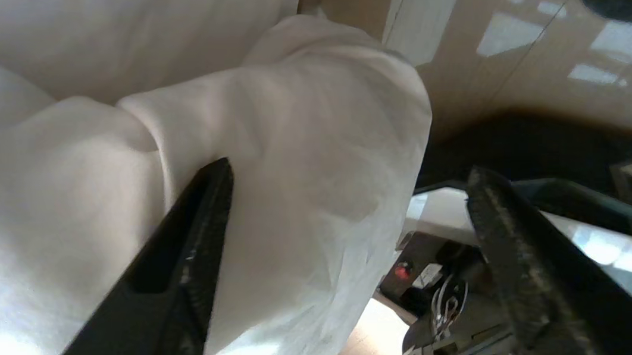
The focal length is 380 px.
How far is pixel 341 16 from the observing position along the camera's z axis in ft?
2.078

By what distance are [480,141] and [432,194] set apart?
13.1 centimetres

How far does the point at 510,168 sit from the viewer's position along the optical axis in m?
0.515

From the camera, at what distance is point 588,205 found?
47.0 centimetres

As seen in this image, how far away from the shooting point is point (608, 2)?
492 millimetres

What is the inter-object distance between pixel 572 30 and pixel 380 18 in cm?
27.7

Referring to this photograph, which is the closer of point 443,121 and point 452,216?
point 452,216

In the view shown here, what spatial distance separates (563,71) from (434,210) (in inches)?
11.61

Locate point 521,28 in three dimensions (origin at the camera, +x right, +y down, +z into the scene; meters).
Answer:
(0.303, -0.220, 0.562)

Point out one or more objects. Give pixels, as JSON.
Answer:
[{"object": "duvet", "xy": [297, 173]}]

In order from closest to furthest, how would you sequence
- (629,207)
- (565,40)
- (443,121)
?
(629,207) < (565,40) < (443,121)

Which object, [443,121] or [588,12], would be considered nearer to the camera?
[588,12]

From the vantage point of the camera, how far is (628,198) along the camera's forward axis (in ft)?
1.523

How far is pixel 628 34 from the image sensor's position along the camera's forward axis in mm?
515

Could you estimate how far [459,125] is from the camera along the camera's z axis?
0.697 m

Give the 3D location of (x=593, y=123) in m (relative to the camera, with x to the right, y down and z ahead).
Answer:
(0.446, -0.086, 0.603)

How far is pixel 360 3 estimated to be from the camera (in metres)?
0.614
